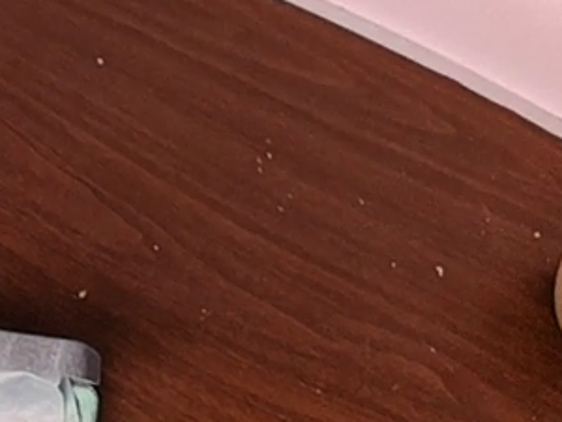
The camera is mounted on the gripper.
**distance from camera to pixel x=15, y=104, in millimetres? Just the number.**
415

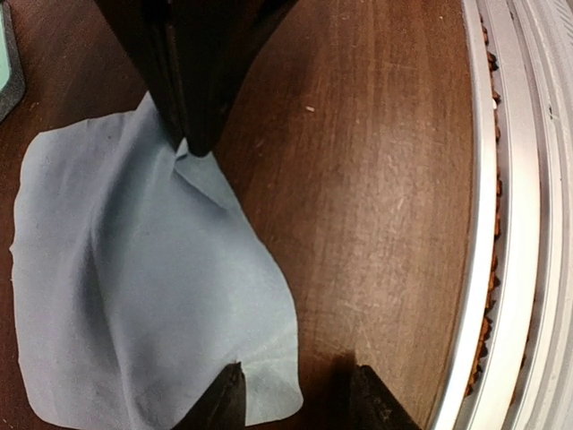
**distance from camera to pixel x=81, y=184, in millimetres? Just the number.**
105

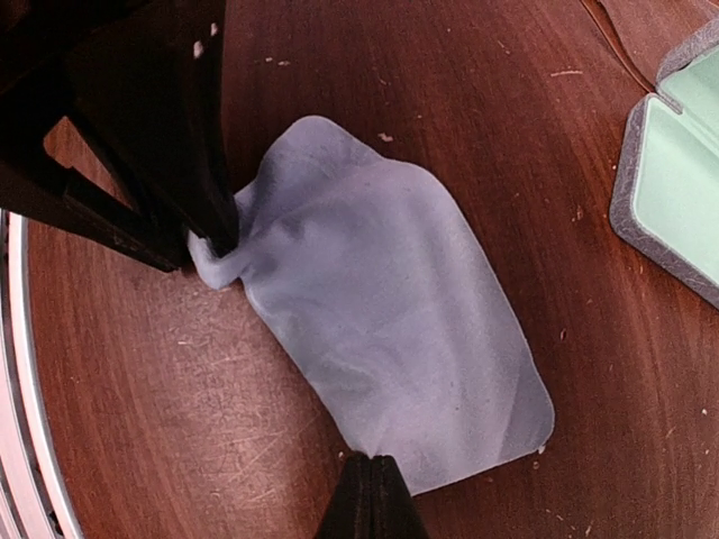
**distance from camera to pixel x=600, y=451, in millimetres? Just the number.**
112

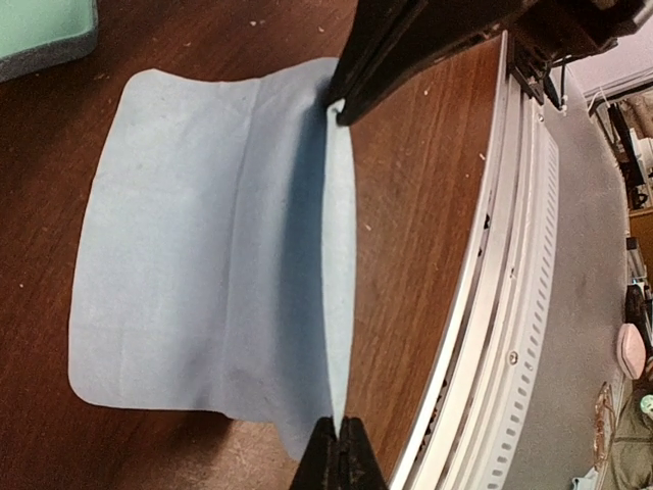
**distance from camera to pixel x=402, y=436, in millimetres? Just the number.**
168

